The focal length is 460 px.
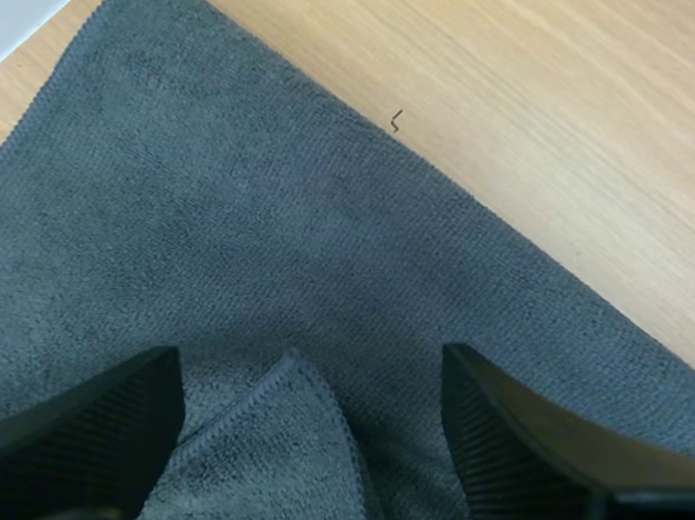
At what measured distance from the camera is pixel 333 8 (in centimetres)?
18.9

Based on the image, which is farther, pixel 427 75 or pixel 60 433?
pixel 427 75

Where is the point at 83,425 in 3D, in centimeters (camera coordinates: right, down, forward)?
(-4.5, 2.8, 8.0)

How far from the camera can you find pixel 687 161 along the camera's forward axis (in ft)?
0.54

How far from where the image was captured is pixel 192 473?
5.94 inches

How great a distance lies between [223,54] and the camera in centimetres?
16.8

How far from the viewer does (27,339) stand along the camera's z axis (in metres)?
0.17

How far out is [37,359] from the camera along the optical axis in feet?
0.55

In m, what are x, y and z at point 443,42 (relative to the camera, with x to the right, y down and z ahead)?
(0.039, -0.088, 0.182)

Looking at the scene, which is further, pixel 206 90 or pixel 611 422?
pixel 206 90

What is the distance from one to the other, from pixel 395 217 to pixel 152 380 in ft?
0.31

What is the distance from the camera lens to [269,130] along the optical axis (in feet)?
0.55

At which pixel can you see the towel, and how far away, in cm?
(270,205), 17.2 cm

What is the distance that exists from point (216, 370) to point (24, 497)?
0.09 meters

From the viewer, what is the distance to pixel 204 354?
0.16m

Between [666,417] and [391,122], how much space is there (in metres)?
0.14

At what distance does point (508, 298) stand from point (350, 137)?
0.08 metres

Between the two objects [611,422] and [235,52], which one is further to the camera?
[235,52]
